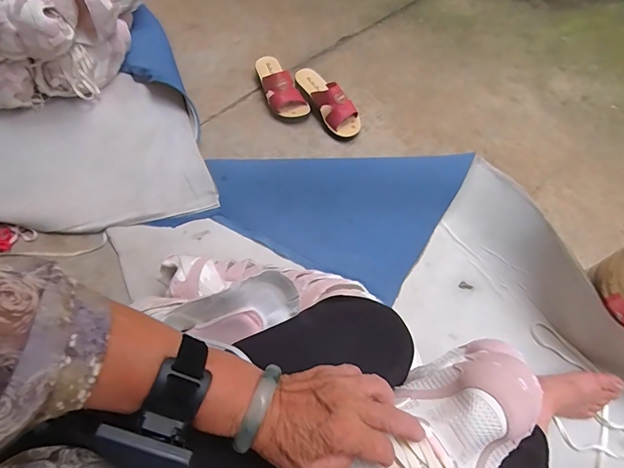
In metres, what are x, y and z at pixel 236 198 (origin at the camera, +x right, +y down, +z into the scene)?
(-0.164, -0.078, 0.890)

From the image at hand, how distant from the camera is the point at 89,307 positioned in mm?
273

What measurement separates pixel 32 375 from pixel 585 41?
4.881ft

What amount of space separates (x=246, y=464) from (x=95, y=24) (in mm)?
991

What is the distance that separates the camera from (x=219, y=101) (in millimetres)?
1049

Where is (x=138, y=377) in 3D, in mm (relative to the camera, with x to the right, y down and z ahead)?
(-116, 96, 274)

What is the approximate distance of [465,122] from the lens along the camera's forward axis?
101.2 centimetres

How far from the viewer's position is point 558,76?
1.10 meters

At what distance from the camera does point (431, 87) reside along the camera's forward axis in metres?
1.07

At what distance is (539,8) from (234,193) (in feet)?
3.56

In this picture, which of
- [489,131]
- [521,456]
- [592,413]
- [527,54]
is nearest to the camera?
[521,456]

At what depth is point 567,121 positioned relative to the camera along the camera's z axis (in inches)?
40.66

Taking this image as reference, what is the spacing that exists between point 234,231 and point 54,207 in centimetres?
41.0

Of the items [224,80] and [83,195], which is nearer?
[83,195]

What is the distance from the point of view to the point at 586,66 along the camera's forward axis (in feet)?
3.72

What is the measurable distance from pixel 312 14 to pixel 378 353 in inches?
43.93

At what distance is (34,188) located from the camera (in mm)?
963

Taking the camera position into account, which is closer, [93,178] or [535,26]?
[93,178]

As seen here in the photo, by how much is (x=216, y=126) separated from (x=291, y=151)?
204mm

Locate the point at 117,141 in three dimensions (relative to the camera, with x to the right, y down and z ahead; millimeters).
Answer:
(-464, -221, 981)

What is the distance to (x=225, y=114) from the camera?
3.400ft

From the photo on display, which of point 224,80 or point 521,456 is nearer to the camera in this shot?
point 521,456

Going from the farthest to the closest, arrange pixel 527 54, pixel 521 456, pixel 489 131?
1. pixel 527 54
2. pixel 489 131
3. pixel 521 456
